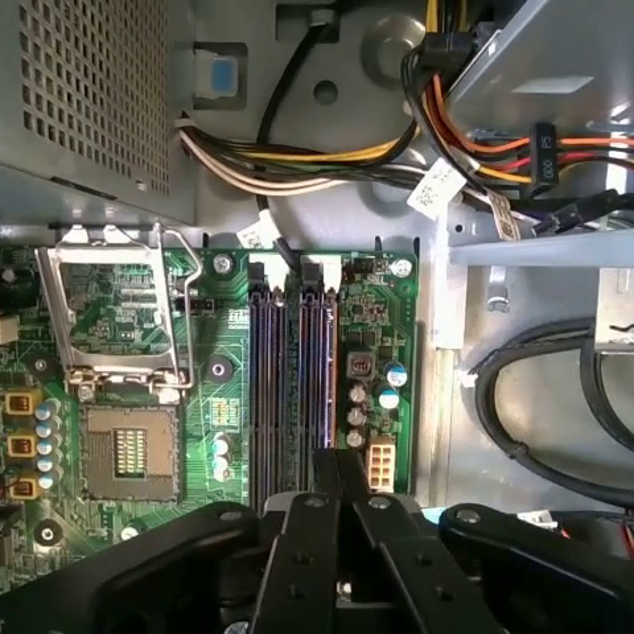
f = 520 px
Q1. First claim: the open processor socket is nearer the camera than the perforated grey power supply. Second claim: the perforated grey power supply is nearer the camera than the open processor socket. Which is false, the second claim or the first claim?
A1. The first claim

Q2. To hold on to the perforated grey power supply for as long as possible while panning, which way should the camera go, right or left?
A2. Left

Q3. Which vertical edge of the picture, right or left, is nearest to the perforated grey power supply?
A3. Left

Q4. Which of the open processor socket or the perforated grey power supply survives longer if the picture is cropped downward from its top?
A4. The open processor socket

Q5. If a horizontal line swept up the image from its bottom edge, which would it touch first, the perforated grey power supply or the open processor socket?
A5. The open processor socket

